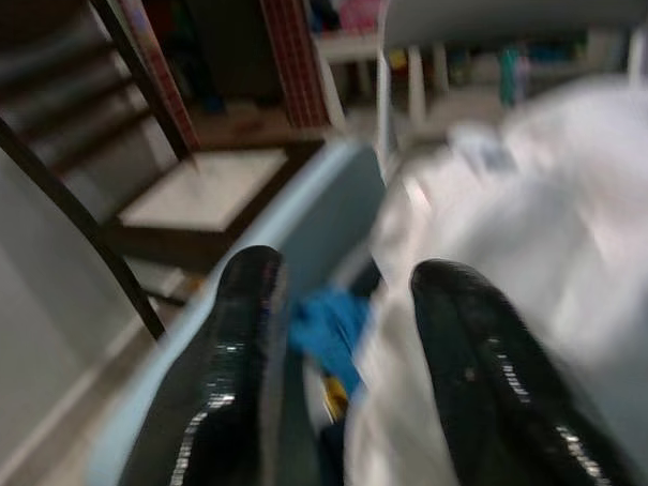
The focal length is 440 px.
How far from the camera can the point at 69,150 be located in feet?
3.116

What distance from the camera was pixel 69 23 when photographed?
95.9 centimetres

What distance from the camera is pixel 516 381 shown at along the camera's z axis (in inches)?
2.37

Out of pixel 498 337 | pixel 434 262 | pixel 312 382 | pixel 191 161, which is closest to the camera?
pixel 498 337

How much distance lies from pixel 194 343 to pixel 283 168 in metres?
0.884

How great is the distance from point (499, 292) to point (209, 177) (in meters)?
0.979

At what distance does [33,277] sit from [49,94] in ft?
1.323

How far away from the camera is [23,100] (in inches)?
35.18

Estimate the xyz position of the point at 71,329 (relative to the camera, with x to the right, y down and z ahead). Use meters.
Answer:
(-0.595, 0.203, 1.009)

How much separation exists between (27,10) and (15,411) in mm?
838

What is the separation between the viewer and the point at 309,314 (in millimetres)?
351

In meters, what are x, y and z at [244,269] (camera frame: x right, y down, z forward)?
(-0.016, 0.005, 0.089)

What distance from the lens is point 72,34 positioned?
37.92 inches

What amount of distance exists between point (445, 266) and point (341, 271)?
316mm

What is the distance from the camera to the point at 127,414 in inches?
9.70

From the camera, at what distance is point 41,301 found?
0.950 metres

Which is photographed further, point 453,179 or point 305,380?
point 305,380

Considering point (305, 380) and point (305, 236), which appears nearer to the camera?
point (305, 380)

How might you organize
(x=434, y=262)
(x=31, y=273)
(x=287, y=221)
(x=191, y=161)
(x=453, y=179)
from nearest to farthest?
1. (x=434, y=262)
2. (x=453, y=179)
3. (x=287, y=221)
4. (x=31, y=273)
5. (x=191, y=161)

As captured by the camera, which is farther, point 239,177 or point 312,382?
point 239,177

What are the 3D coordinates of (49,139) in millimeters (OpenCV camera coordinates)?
(-594, -224, 929)

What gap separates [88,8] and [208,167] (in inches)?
17.79

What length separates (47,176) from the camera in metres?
0.862
